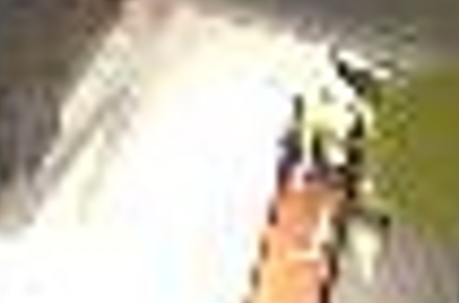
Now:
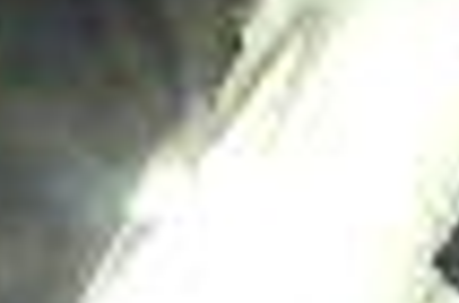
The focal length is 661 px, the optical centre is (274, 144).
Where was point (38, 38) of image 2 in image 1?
out of view
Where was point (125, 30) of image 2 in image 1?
out of view
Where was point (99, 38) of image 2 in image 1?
out of view
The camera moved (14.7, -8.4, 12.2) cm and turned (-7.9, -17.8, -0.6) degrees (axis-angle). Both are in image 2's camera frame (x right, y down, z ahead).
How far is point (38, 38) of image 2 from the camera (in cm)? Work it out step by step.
In image 1: out of view, so can't triangulate
Estimated depth ≈ 211.0 cm
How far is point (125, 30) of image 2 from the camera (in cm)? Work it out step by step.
In image 1: out of view, so can't triangulate
Estimated depth ≈ 255.5 cm
